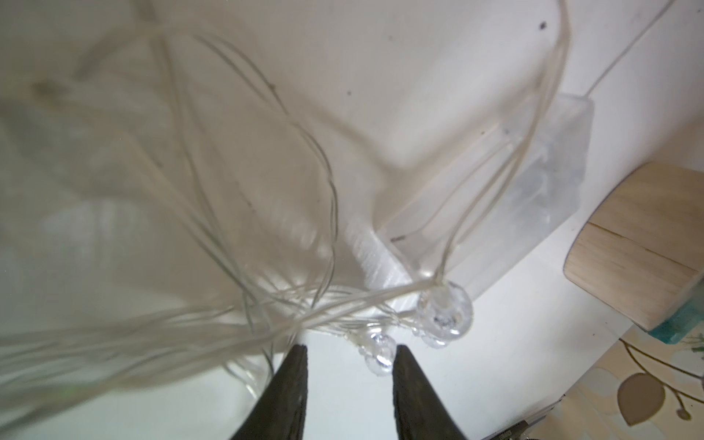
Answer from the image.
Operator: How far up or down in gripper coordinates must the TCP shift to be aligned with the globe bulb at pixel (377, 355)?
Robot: down 3.1 cm
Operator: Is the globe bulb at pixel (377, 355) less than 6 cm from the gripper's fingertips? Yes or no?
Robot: yes
